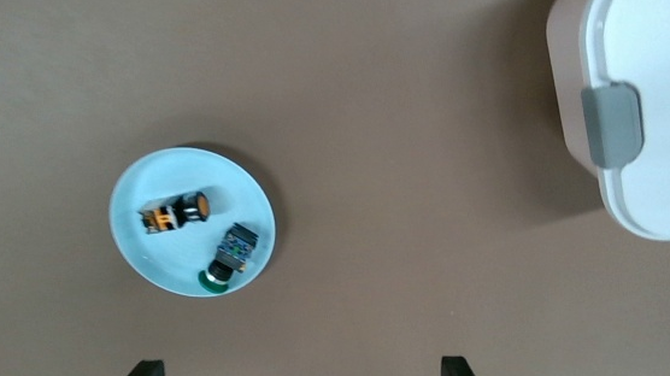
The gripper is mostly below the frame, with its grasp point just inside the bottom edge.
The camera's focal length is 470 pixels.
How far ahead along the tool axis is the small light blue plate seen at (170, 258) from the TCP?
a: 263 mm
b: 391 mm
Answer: b
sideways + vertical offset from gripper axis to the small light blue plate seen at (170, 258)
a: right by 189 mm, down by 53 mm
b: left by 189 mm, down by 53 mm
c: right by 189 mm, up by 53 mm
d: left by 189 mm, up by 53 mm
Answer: b
